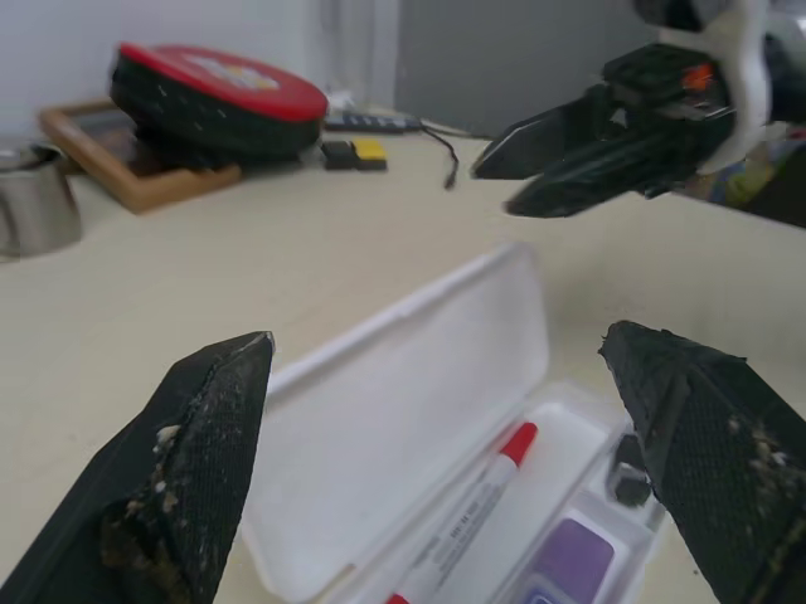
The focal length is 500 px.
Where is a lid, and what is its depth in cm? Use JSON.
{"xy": [261, 88], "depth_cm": 58.9}
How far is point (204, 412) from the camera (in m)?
0.07
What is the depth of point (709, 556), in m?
0.07
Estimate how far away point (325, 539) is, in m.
0.21
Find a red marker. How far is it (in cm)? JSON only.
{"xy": [446, 548], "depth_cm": 22.6}
